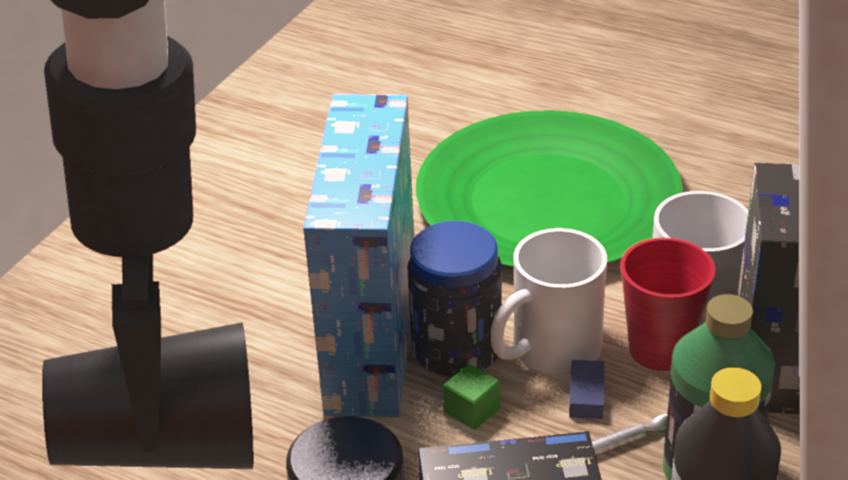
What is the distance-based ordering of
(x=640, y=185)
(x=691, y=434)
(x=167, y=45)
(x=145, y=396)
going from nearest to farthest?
(x=167, y=45) < (x=145, y=396) < (x=691, y=434) < (x=640, y=185)

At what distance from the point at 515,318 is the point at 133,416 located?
0.462 metres

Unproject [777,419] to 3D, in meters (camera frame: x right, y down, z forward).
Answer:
(0.269, 0.137, 1.143)

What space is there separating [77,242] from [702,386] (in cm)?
60.4

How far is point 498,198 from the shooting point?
136.6 cm

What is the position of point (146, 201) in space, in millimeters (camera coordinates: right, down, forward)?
(-129, -18, 698)

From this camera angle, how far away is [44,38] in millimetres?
3238

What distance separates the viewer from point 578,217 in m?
1.340

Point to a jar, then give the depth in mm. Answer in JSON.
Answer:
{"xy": [453, 296], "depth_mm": 1132}

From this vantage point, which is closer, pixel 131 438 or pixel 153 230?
pixel 153 230

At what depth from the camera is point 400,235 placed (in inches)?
44.80

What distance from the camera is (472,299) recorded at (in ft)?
3.729

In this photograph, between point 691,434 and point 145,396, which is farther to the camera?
point 691,434

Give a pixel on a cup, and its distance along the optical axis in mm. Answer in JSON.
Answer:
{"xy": [186, 406], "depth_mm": 788}

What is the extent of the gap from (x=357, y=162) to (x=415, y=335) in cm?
15.8

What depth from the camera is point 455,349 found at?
3.823ft

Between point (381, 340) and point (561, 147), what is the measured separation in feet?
1.268

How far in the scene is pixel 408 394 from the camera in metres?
1.178

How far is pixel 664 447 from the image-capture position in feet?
3.599
